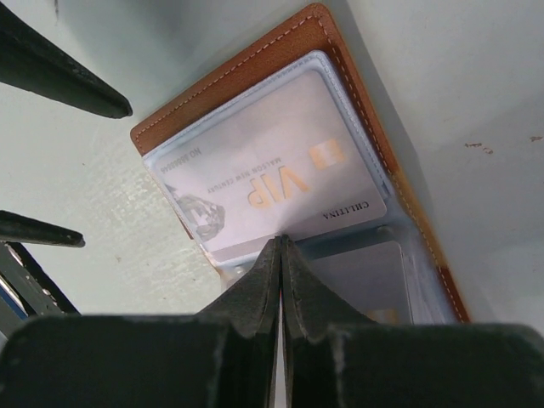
Tell me the distance from the viewpoint to the surface at (x=322, y=168). I need it in mm. Format: JSON
=> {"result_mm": 124}
The surface at (x=354, y=17) — depth? I need it in mm. Format: JSON
=> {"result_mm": 110}
What's the camera's distance to the surface at (x=181, y=54)? I need it in mm. Format: JSON
=> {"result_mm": 141}
Need depth of the surface at (x=363, y=37) from the camera. I need it in mm. Format: JSON
=> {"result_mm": 111}
